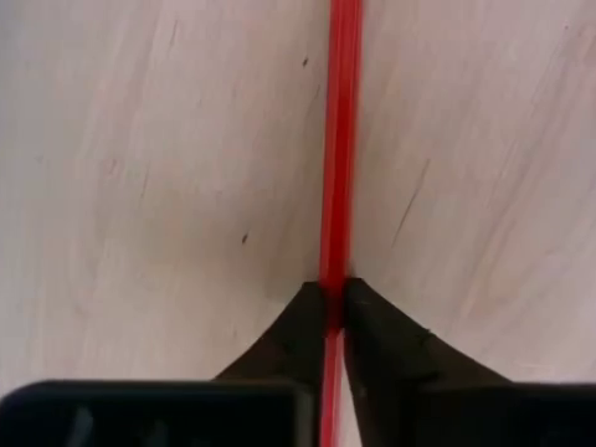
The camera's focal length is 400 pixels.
**Question:** how far away is the red pencil at column 339, row 149 from the camera in this shot
**Answer:** ~9.7 centimetres

**Question:** Estimate how far from the lens the table at column 108, row 186 is.
**Answer:** ~10.3 centimetres

**Question:** What's the distance from my viewpoint to the spot at column 502, row 49?
**Answer:** ~9.4 centimetres

**Question:** Is it more than 6 centimetres from the camera to the spot at column 421, row 44? Reply YES or NO.
**Answer:** YES

**Question:** What's the length of the vector from the table at column 108, row 186 to the red pencil at column 339, row 149?
**Answer:** ~6.0 centimetres

**Question:** How long would a straight line from the spot at column 441, row 294 to the spot at column 502, row 49 be?
**Answer:** ~6.2 centimetres

